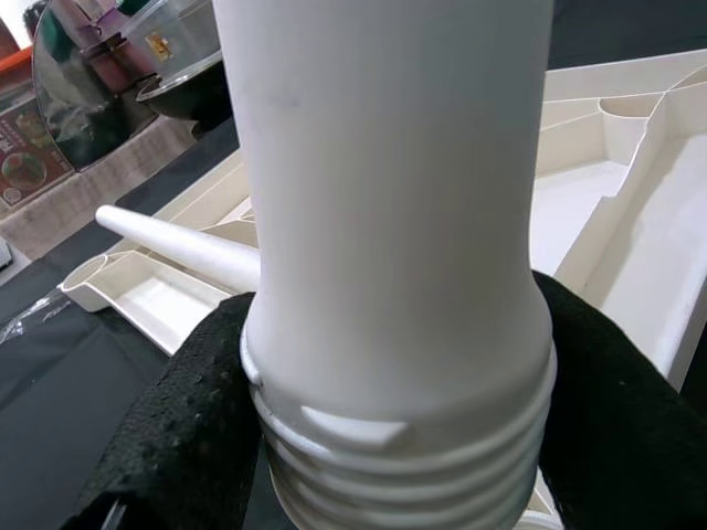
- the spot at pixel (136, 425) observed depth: 5.8cm.
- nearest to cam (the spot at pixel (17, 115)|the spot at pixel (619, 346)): The spot at pixel (619, 346).
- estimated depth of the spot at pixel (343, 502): 6.2cm.
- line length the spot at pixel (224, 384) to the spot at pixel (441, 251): 3.6cm.
